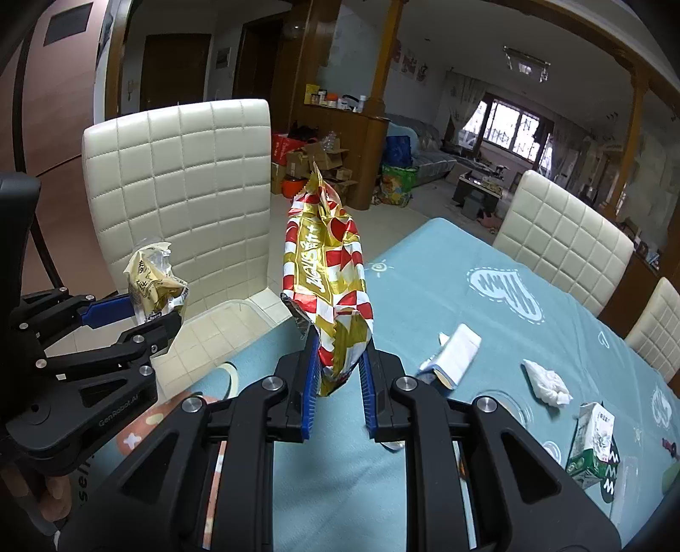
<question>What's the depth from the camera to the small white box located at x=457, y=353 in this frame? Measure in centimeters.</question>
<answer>It's 23.4 centimeters away.</answer>
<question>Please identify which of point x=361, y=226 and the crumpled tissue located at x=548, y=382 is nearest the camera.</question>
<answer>The crumpled tissue located at x=548, y=382 is nearer the lens.</answer>
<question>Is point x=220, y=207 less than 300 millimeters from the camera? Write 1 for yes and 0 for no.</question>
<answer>0</answer>
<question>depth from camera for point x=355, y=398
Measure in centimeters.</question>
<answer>About 21.2 centimeters from the camera.</answer>
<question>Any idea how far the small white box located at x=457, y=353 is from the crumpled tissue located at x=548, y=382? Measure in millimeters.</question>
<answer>roughly 139 millimeters</answer>
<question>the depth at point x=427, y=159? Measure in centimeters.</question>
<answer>Maybe 334.3 centimeters.</answer>
